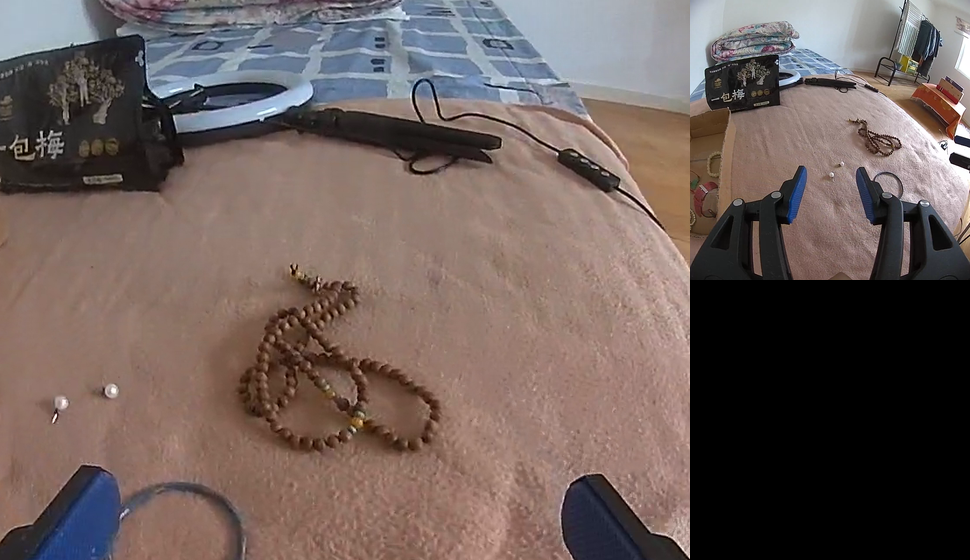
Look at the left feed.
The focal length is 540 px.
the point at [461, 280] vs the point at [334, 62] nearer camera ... the point at [461, 280]
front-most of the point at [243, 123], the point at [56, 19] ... the point at [243, 123]
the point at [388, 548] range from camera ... 218 mm
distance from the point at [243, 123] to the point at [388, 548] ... 463 mm
